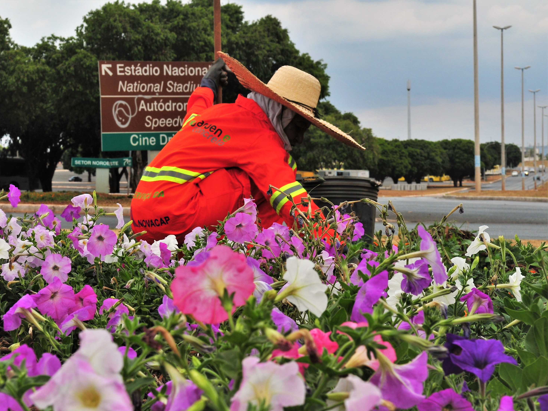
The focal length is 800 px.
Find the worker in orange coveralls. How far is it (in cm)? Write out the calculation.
Location: (231, 154)
Endpoints: (135, 231), (318, 81)
Apparent size = √((318 - 135)² + (231 - 81)²) = 237 px
Real size ≈ 75.3 cm
Distance = focal length × real size / apparent size = 800 × 75.3 / 237 = 254.2 cm
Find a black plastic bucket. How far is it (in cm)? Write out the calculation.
Location: (347, 194)
Endpoints: (307, 178), (376, 209)
Apparent size = √((376 - 307)² + (209 - 178)²) = 76 px
Real size ≈ 26.2 cm
Distance = focal length × real size / apparent size = 800 × 26.2 / 76 = 275.8 cm
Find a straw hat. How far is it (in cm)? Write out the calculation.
Location: (290, 93)
Endpoints: (219, 51), (364, 148)
Apparent size = √((364 - 219)² + (148 - 51)²) = 174 px
Real size ≈ 56.4 cm
Distance = focal length × real size / apparent size = 800 × 56.4 / 174 = 259.3 cm
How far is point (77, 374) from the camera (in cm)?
157.0
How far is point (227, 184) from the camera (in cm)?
252.9
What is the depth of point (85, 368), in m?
1.570
